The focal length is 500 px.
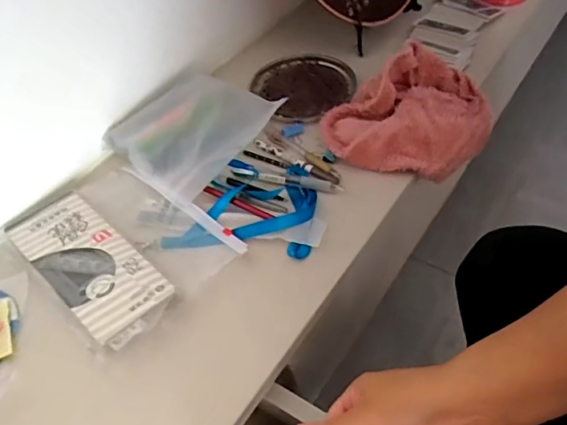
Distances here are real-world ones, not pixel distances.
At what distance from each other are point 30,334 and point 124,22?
56.9 centimetres

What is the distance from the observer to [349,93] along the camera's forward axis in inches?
26.78

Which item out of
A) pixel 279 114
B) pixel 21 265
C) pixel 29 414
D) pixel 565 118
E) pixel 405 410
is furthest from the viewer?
pixel 565 118

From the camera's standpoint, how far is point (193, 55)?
862mm

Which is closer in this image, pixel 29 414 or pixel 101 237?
pixel 29 414

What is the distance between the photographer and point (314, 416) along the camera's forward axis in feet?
1.475

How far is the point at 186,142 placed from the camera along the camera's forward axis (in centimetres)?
62.8

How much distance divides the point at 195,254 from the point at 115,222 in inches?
4.12

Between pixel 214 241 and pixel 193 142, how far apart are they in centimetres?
14.8

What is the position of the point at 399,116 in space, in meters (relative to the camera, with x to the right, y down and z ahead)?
(0.135, -0.112, 0.576)

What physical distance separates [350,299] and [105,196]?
0.316 metres

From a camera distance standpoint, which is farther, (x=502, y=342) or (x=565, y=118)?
(x=565, y=118)

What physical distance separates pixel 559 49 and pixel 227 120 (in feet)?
4.023

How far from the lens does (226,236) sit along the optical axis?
1.775 ft

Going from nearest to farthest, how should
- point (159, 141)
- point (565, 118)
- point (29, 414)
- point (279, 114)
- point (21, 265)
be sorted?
point (29, 414) < point (21, 265) < point (159, 141) < point (279, 114) < point (565, 118)

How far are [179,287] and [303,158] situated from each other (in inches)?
8.38

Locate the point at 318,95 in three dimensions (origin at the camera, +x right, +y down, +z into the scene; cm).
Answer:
(4.9, -15.8, 68.9)

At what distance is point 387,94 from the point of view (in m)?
0.571

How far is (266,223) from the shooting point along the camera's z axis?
1.760 ft

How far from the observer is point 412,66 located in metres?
0.610

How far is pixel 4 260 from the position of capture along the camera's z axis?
56.6cm

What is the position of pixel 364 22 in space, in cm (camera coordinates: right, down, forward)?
(11.4, -26.3, 69.8)

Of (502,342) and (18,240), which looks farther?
(18,240)
